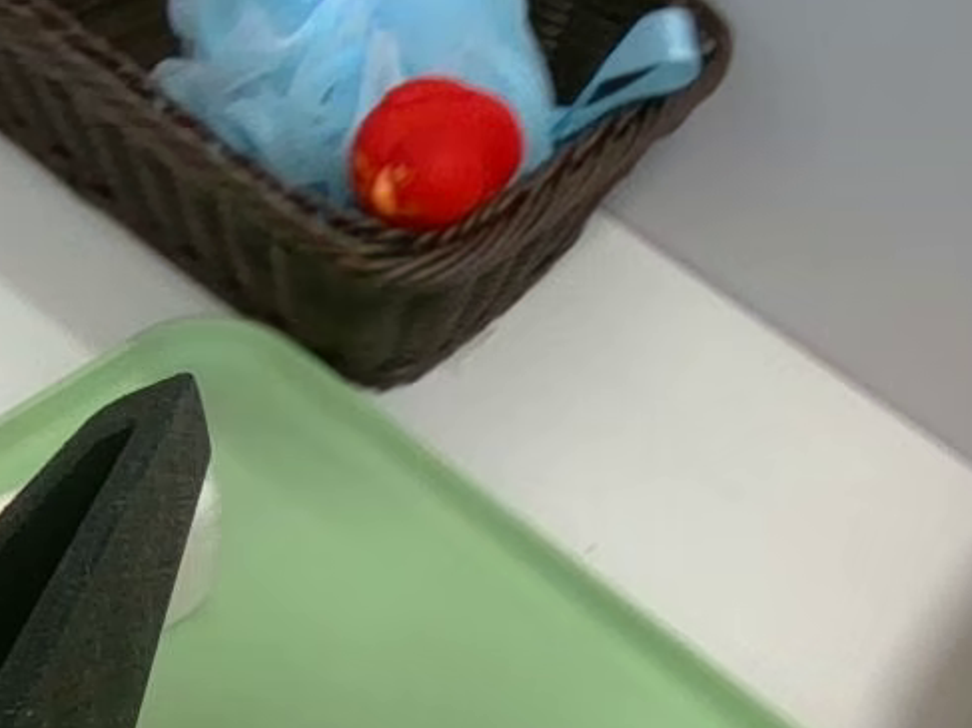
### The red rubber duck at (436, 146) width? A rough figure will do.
About 5 cm

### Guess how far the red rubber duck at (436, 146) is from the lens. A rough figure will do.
About 35 cm

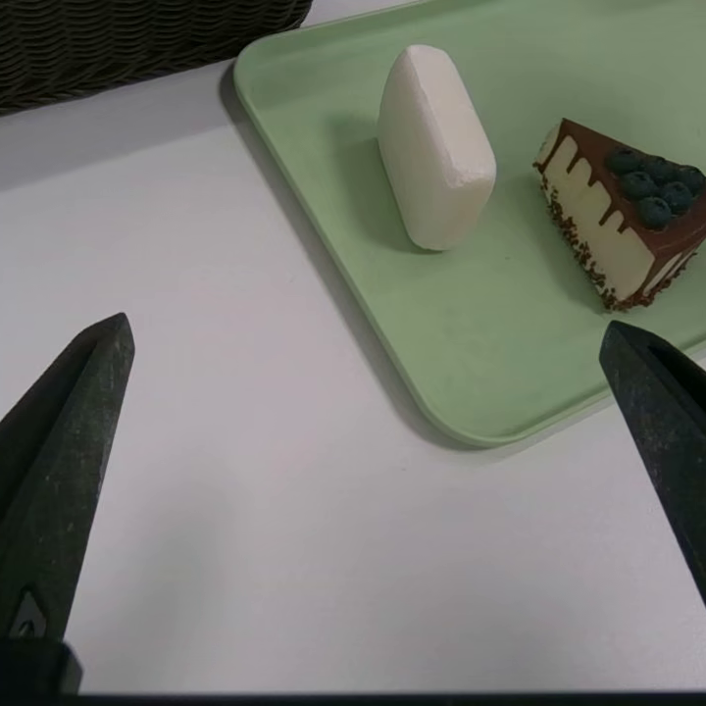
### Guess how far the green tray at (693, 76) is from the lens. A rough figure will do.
About 41 cm

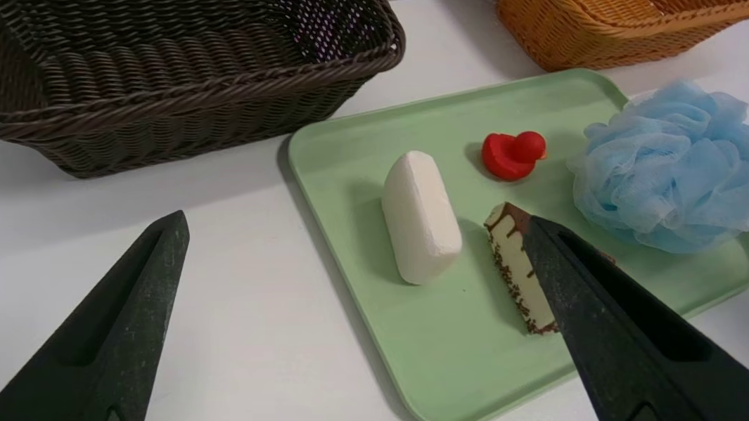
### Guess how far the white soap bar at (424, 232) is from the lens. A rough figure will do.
About 30 cm

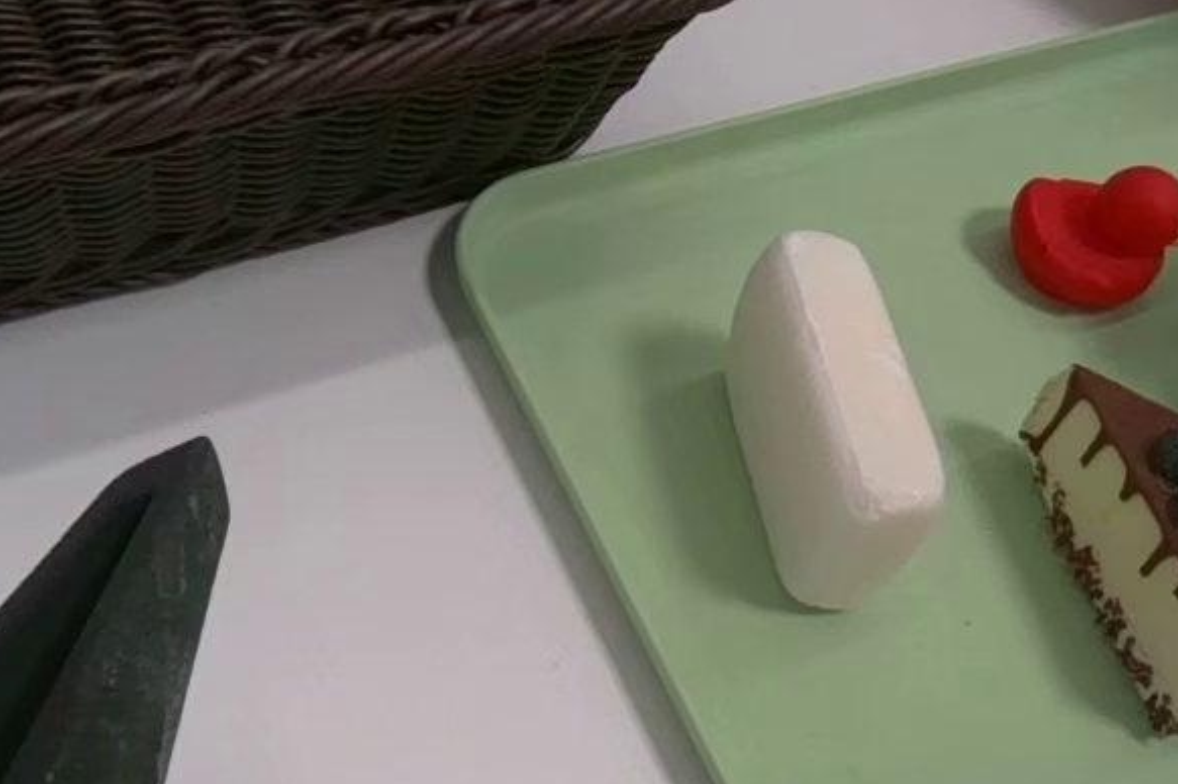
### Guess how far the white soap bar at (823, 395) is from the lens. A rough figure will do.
About 31 cm

